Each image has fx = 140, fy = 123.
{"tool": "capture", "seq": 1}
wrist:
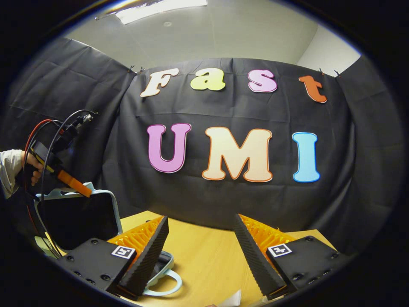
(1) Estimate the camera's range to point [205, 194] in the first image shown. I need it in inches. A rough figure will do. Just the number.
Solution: 28
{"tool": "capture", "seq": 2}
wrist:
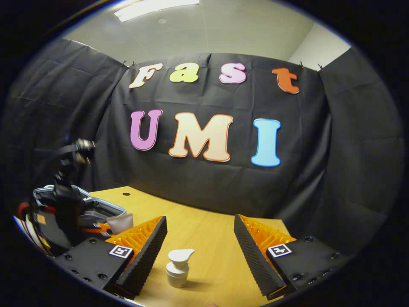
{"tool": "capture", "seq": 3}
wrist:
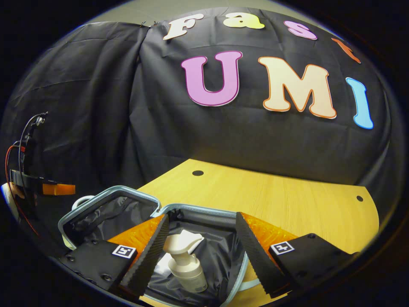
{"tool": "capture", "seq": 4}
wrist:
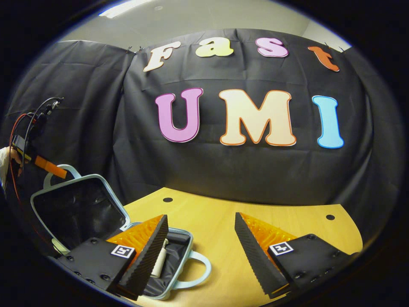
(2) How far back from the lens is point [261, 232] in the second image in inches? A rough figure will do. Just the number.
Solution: 4
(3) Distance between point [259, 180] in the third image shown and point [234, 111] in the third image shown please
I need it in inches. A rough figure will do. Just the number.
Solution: 15
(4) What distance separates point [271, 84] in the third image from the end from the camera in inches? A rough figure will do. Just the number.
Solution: 29
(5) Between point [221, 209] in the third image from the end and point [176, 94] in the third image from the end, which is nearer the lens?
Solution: point [221, 209] in the third image from the end
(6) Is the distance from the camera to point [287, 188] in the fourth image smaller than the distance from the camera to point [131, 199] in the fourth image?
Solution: yes
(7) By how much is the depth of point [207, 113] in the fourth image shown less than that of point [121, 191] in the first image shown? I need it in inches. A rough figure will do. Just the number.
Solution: 7
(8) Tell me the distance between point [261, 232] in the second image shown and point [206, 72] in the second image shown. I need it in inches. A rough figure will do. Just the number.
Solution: 43
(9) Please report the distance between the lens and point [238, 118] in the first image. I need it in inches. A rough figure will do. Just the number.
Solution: 29
